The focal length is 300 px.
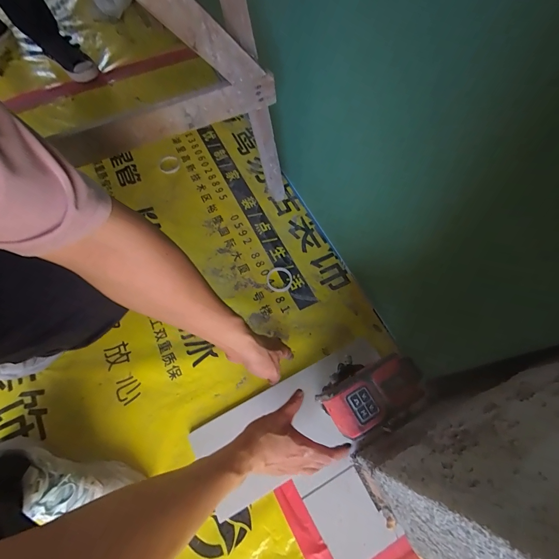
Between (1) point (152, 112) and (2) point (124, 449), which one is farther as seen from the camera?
(2) point (124, 449)

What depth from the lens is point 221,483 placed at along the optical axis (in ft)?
1.094

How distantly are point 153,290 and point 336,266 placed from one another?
1.517 ft

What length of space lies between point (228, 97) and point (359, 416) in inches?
21.19

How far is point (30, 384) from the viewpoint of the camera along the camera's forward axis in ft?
1.931

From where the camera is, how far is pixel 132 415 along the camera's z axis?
22.64 inches

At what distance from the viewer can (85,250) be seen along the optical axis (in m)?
0.289

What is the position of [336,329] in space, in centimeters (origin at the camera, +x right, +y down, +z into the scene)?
(12.1, 10.8, 64.2)

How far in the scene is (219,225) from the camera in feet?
2.423

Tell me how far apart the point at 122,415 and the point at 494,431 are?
0.595 m

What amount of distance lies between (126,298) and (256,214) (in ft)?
1.554

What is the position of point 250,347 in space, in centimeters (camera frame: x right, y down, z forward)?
(-4.2, 9.7, 42.9)

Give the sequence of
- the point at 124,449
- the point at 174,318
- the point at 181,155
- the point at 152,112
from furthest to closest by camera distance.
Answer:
the point at 181,155
the point at 124,449
the point at 152,112
the point at 174,318

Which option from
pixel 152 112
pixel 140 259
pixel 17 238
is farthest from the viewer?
pixel 152 112

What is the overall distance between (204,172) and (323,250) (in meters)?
0.382

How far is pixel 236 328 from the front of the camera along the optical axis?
413 mm

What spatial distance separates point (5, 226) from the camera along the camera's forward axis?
0.231m

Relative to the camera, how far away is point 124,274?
0.313 meters

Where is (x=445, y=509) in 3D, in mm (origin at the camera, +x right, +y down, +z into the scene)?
(111, 154, 200)

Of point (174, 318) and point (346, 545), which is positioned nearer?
point (174, 318)

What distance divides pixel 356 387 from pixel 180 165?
718mm

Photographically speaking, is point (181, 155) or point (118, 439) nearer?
point (118, 439)

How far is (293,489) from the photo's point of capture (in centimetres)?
52.8
